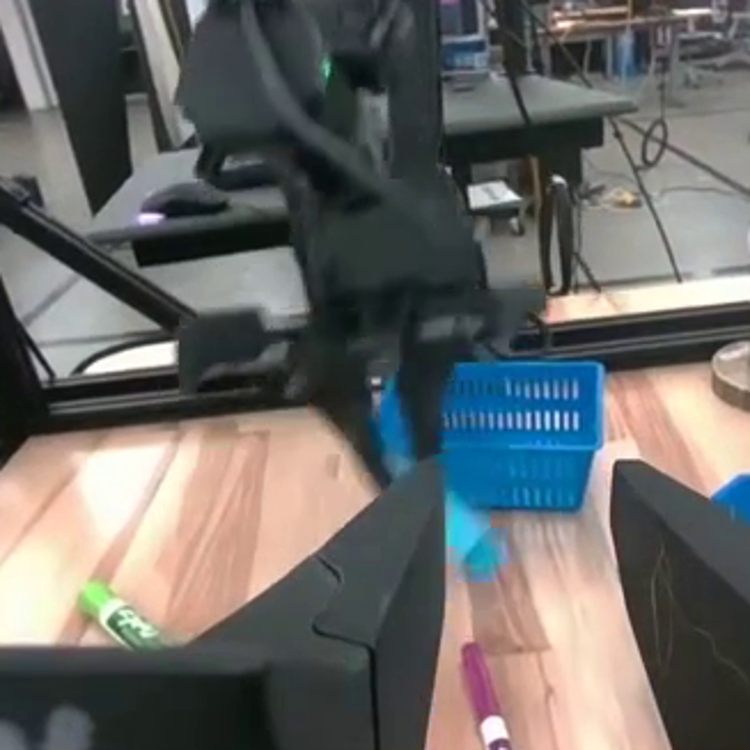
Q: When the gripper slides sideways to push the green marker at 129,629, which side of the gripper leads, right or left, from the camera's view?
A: left
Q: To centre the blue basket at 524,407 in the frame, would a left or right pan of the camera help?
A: right
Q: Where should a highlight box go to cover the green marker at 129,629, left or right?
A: left
